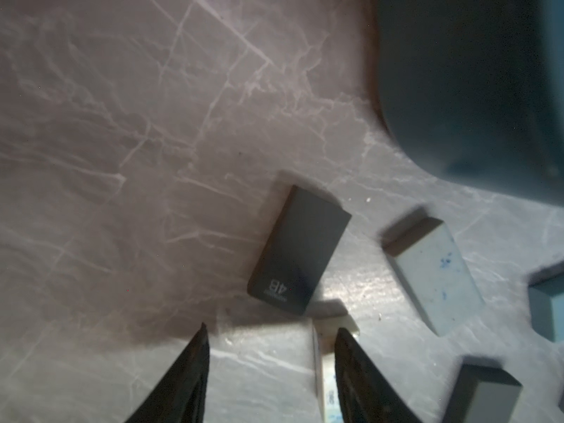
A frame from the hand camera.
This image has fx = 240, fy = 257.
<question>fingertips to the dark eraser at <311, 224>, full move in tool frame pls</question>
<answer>Go 14 millimeters to the right, 42 millimeters up and 16 millimeters forward.</answer>
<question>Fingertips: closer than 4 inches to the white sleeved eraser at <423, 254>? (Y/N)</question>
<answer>Y.</answer>
